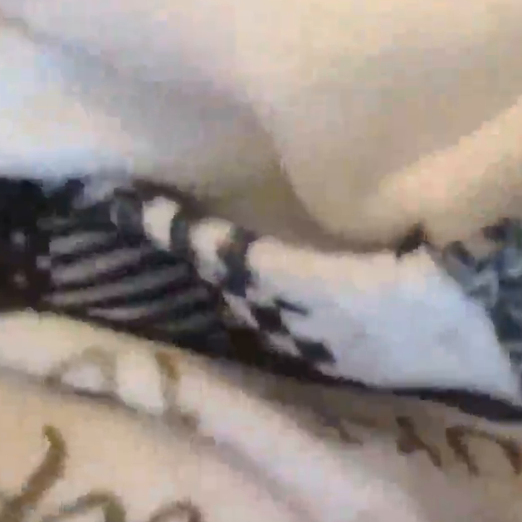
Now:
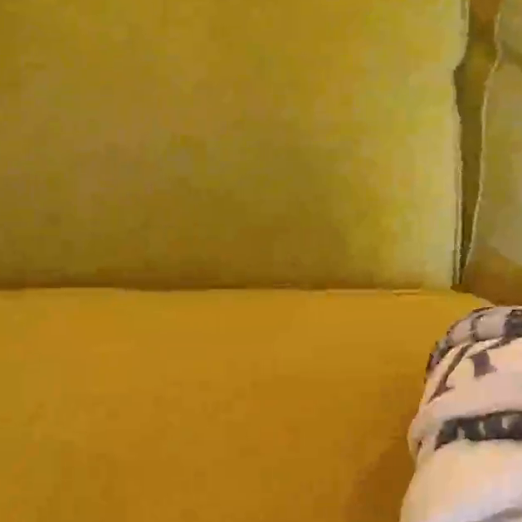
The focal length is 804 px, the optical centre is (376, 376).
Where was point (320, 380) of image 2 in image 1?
out of view
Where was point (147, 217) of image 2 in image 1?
out of view
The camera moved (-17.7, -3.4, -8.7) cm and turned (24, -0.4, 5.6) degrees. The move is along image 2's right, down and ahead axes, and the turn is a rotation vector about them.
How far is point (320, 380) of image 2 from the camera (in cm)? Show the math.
Match in image 1: out of view, so can't triangulate
Depth by eye ≈ 54.5 cm
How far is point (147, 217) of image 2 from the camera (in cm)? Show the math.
Match in image 1: out of view, so can't triangulate
Depth by eye ≈ 63.2 cm
